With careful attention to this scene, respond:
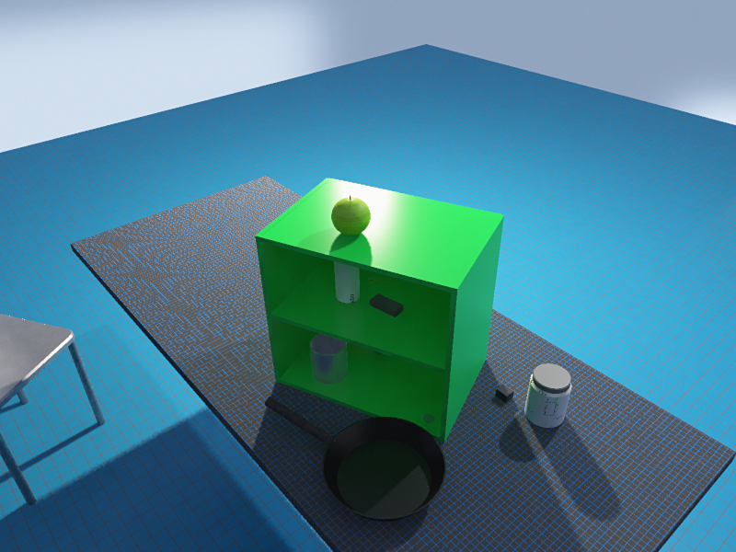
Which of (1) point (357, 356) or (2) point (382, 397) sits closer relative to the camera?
(2) point (382, 397)

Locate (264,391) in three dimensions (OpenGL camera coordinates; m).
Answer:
(-0.239, -0.266, -1.408)

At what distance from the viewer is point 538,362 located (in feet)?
4.838

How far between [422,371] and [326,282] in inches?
12.16

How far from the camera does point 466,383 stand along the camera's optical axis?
133.9cm

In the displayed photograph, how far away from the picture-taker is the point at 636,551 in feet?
3.524

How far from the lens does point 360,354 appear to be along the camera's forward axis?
4.888 ft

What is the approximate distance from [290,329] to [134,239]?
838mm

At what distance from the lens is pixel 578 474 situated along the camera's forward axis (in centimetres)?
120.9

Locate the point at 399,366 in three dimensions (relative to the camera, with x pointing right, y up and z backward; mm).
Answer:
(76, -216, -1453)

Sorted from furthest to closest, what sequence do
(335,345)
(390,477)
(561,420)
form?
(335,345)
(561,420)
(390,477)

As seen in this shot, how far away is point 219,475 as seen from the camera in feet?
7.293

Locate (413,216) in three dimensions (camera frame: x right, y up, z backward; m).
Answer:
(0.094, 0.123, -1.261)

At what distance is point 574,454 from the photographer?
124.9 cm

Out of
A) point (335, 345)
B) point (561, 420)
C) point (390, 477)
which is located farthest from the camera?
point (335, 345)

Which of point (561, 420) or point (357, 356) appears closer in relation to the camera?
point (561, 420)

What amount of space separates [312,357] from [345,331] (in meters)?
0.166

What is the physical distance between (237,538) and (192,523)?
0.172 meters

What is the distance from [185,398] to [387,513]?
1.612 m

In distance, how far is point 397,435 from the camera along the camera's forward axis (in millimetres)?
1276

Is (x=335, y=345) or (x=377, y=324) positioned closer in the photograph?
(x=377, y=324)

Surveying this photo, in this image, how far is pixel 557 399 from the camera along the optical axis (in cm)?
125.1

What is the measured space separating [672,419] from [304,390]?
0.808m
